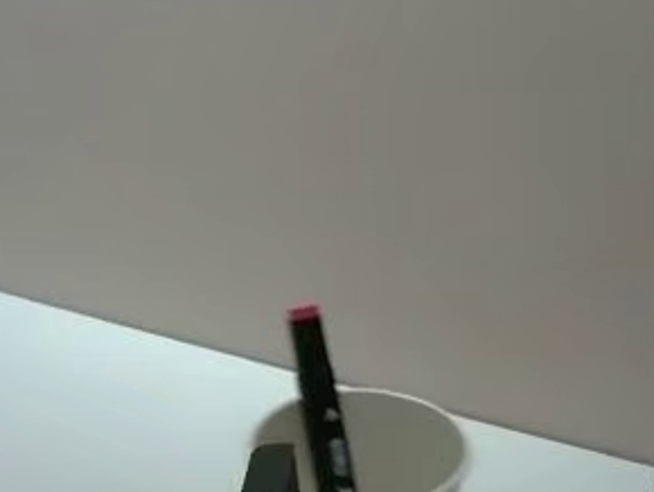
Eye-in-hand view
Input: Nearer to camera: point (145, 409), or point (585, 44)? Answer in a sentence.
Output: Weighing point (145, 409) against point (585, 44) for camera distance, the nearer is point (585, 44).
